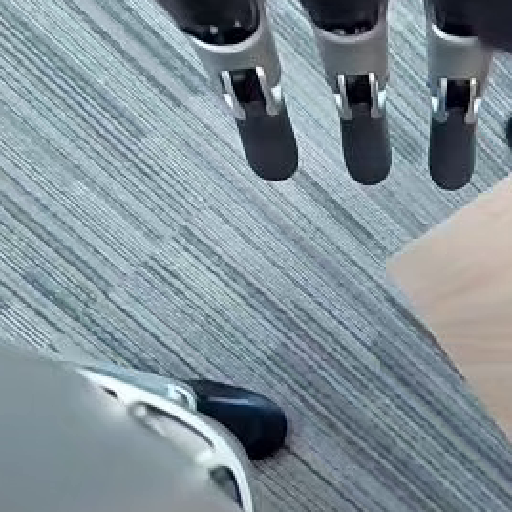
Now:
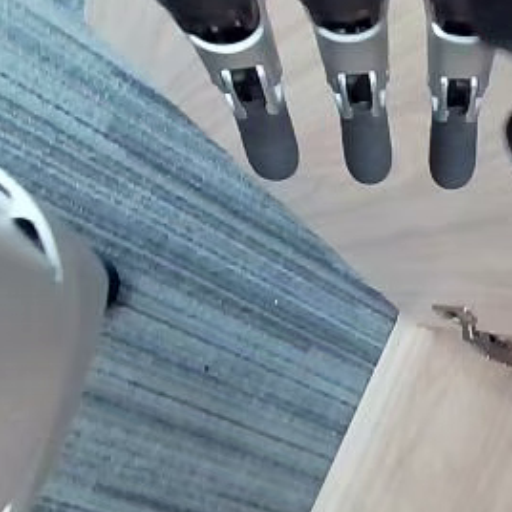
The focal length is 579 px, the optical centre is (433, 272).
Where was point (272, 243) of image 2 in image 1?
[480, 461]
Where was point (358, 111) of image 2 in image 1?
on the gripper
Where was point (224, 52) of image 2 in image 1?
on the gripper
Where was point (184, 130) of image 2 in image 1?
[429, 347]
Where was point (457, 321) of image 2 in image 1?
out of view
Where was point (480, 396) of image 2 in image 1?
out of view
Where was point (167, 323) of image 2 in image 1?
out of view
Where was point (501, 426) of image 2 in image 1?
out of view
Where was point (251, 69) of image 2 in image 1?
on the gripper
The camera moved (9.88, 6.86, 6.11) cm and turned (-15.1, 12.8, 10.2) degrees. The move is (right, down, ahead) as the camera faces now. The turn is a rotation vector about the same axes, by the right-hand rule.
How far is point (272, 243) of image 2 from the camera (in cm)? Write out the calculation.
Same point in image 1: (480, 461)
Lens distortion: small
Corrected for the turn = (480, 461) rotated by (15.1, -12.8, -10.2) degrees = (369, 303)
Parallax in x = 369 − 272 = 97 px
Pixels from centre = 369 − 433 = -64 px
Depth = (focal length × move right − pixels from centre × move ahead) / parallax = (579 × 9.88 − (-64) × 6.11) / 97 = (5720.52 − (-391.04)) / 97 = 6111.56 / 97 = 63.0 cm
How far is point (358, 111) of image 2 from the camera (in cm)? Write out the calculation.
Same point in image 1: it moves with the camera, so can't triangulate
Depth ≈ 17.9 cm
